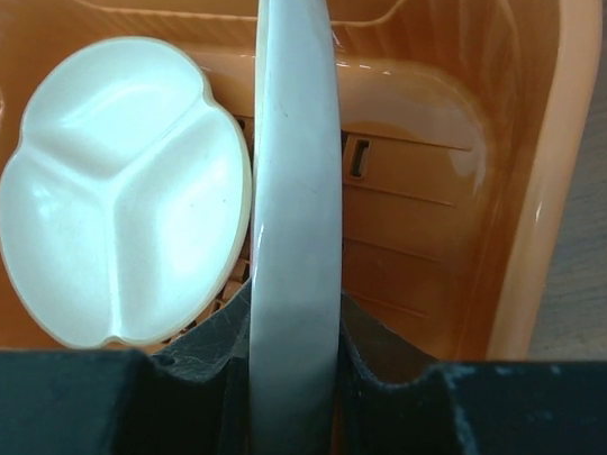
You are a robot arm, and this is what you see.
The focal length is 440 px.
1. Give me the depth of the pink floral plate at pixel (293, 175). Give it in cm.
8.2 centimeters
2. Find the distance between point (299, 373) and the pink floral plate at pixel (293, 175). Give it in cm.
3.6 centimeters
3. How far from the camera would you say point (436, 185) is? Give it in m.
0.258 meters
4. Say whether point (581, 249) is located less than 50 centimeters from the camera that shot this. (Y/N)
Y
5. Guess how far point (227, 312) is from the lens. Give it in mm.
102 millimeters
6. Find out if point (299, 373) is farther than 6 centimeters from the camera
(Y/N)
Y
